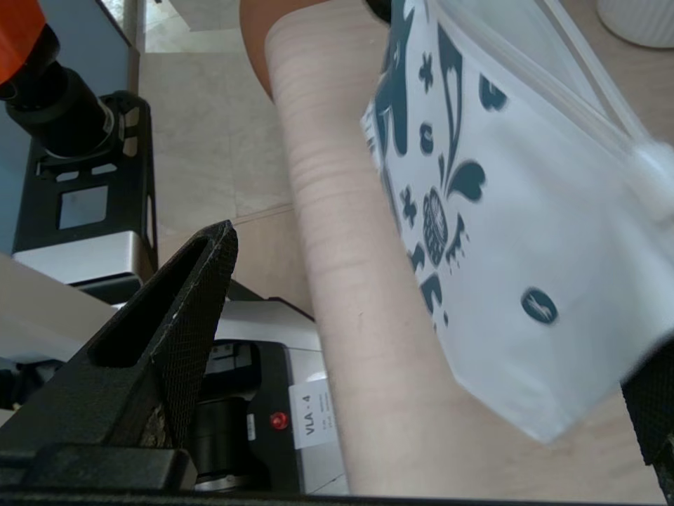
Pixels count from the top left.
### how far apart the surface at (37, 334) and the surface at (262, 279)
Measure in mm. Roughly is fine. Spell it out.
Eight hundred forty-six millimetres.

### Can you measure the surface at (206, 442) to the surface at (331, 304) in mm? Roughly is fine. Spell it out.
Six hundred seventy-six millimetres.

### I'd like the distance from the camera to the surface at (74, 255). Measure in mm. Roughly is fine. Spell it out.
Five hundred twenty-seven millimetres.

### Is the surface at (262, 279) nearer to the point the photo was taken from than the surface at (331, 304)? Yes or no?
No.

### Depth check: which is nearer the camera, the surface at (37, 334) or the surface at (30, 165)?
The surface at (37, 334).

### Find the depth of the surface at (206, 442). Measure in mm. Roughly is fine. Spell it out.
Eight hundred thirty-three millimetres.

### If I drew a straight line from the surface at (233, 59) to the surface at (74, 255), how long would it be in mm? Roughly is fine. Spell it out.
One thousand four hundred three millimetres.

